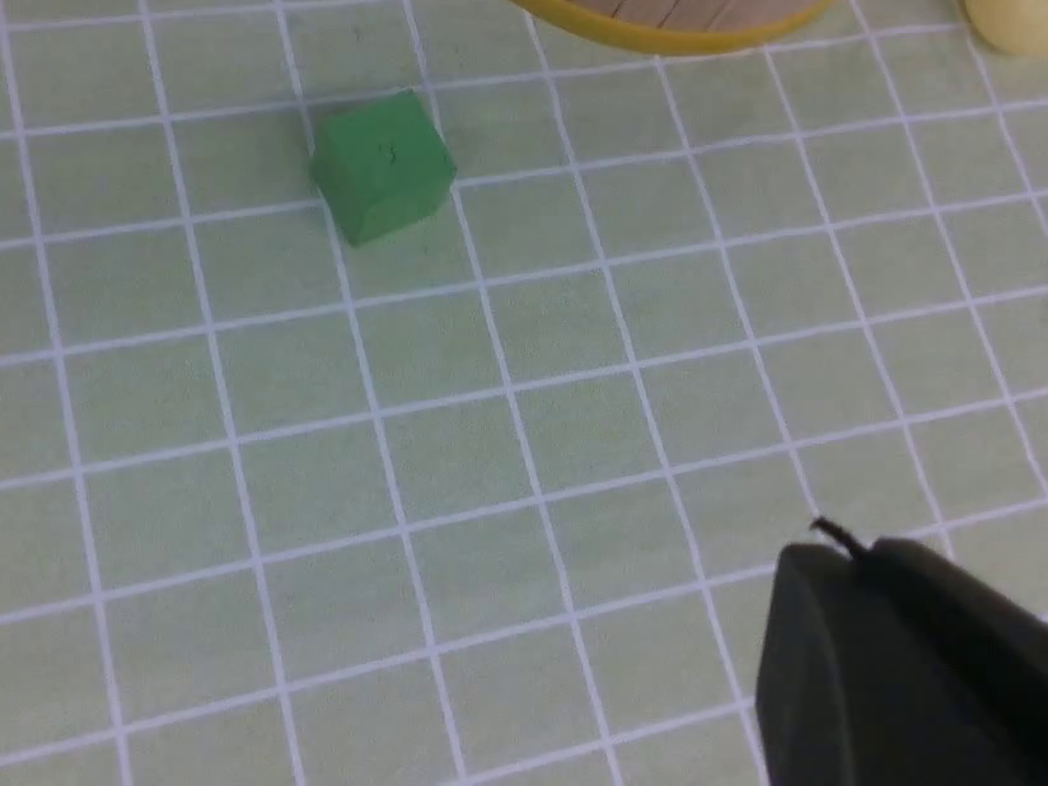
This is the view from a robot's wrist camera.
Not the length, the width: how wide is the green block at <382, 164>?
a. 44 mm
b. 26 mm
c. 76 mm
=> a. 44 mm
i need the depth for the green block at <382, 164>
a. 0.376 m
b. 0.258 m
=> a. 0.376 m
